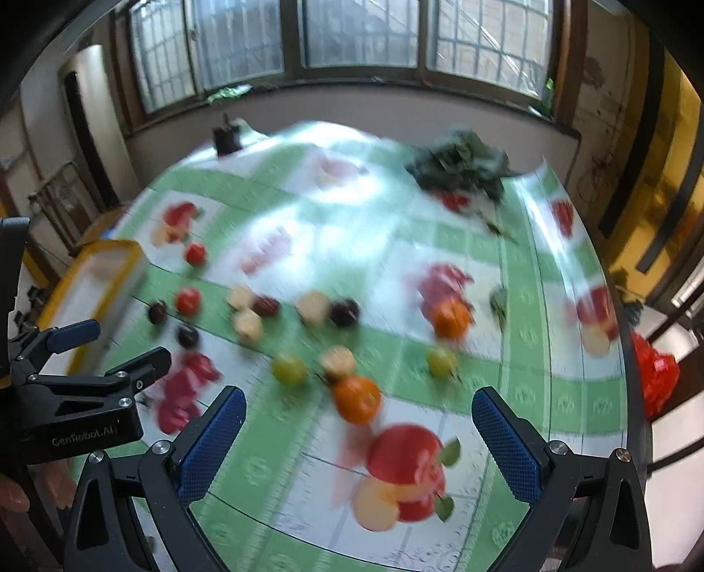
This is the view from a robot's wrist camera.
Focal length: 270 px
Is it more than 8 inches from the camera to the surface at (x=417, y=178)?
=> Yes.
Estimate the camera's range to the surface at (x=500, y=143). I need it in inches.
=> Close to 36.3 inches.
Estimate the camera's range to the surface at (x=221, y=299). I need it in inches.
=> It's about 10.9 inches away.
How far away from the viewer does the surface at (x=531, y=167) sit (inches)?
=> That's 37.4 inches.
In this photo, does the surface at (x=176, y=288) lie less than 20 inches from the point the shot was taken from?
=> Yes.
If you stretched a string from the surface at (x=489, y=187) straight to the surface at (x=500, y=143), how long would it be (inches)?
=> Roughly 34.8 inches.
